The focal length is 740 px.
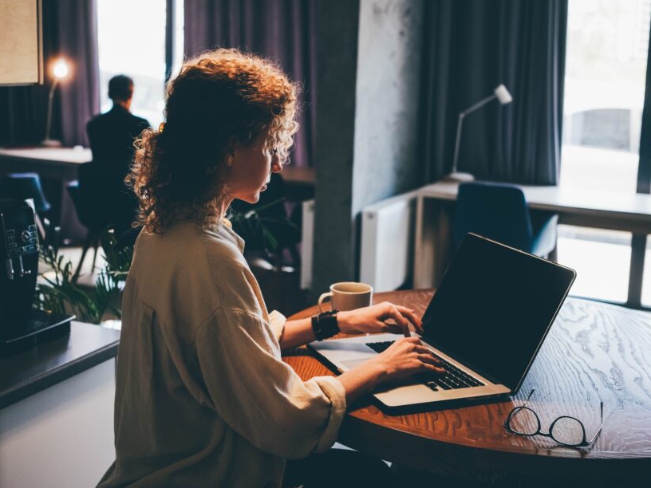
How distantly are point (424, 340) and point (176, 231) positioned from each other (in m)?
0.61

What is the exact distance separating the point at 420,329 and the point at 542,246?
2289mm

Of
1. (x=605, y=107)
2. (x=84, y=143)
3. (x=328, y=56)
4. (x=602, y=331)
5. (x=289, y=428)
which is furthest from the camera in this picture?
(x=84, y=143)

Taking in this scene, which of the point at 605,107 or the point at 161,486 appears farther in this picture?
the point at 605,107

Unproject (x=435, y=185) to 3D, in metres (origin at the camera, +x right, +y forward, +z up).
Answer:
(0.65, 4.36, 0.35)

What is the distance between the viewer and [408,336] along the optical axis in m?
1.57

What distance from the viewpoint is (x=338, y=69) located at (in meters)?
3.69

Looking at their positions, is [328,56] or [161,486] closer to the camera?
[161,486]

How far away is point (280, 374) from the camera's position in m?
1.13

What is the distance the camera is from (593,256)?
465 centimetres

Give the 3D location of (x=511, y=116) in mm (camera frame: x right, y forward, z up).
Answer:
(1128, 4460, 770)

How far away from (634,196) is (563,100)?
2.33 ft

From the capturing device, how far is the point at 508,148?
14.8 feet

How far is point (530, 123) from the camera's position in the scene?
4413 mm

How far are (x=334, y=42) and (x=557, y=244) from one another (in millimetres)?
1899

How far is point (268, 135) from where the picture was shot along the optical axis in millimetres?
1258

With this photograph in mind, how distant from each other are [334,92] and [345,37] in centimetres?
28

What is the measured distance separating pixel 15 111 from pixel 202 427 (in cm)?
563

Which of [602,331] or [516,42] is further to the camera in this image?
[516,42]

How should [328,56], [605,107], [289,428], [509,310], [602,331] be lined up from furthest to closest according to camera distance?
[605,107] → [328,56] → [602,331] → [509,310] → [289,428]

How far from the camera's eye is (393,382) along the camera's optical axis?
1.30m

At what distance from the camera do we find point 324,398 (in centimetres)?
117

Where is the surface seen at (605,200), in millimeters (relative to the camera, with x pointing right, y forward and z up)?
(1501, 3955, 233)
